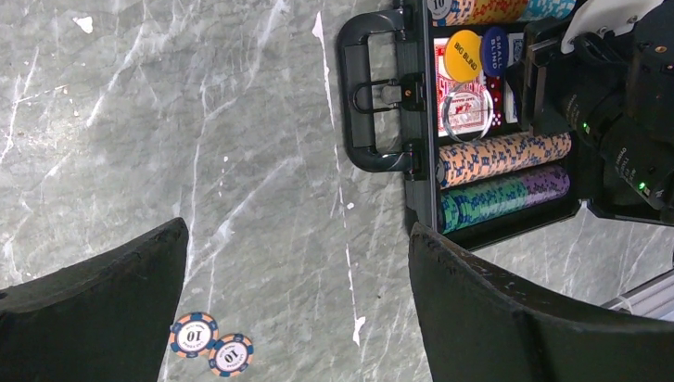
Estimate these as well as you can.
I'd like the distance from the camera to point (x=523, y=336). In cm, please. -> ~7.0 cm
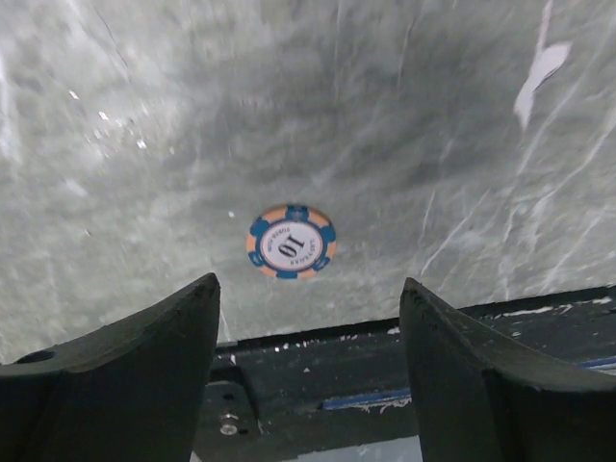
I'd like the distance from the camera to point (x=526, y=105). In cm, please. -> ~15.8 cm
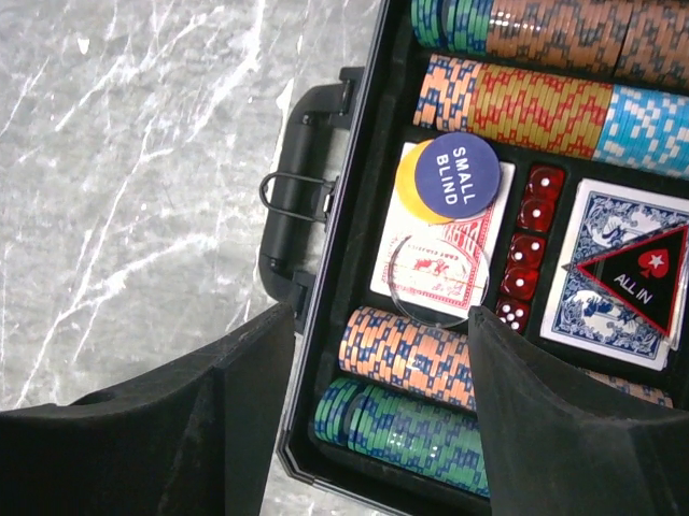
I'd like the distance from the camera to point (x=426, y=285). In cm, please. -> ~26.6 cm
